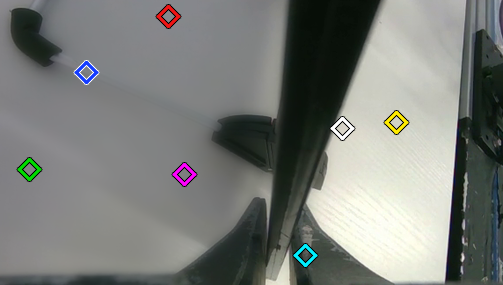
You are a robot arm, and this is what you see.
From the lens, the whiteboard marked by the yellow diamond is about 12.8 inches away.
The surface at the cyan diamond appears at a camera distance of 3.4 inches.
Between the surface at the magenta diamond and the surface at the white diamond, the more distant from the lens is the surface at the white diamond.
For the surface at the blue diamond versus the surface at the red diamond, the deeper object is the surface at the red diamond.
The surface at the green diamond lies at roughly 6.2 inches from the camera.
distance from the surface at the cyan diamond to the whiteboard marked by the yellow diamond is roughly 10.6 inches
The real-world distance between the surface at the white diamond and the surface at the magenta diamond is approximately 5.3 inches.
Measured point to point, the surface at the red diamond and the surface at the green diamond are 4.3 inches apart.
